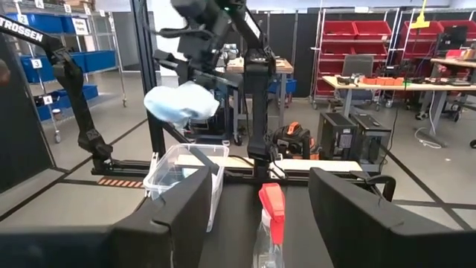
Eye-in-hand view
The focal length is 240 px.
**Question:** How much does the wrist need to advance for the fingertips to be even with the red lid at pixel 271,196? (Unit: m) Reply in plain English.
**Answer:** The fingertips would draw level with the red lid at pixel 271,196 after a forward move of 0.193 m.

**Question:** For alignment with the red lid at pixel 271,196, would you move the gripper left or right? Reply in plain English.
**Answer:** With respect to the fingers, the red lid at pixel 271,196 is located on the right.

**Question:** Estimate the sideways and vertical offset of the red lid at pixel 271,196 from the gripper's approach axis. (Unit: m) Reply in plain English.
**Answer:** To line the gripper up with the red lid at pixel 271,196 in its own frame, it should move 0.036 m right and 0.145 m down.

